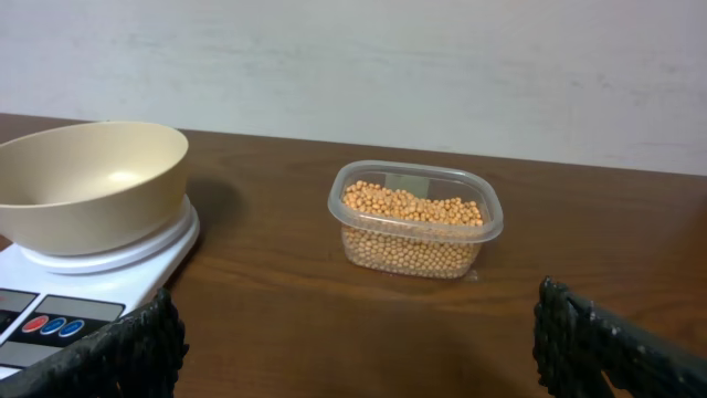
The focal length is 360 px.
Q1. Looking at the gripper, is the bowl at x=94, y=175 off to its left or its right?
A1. left

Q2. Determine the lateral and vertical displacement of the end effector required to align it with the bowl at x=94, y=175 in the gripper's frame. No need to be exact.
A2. left: 27 cm, then down: 6 cm

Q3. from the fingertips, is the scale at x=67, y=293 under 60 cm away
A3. yes

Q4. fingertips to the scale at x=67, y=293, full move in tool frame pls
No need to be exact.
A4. left: 22 cm, then down: 11 cm, then forward: 15 cm

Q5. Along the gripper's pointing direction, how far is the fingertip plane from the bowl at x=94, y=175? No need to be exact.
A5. 27 cm

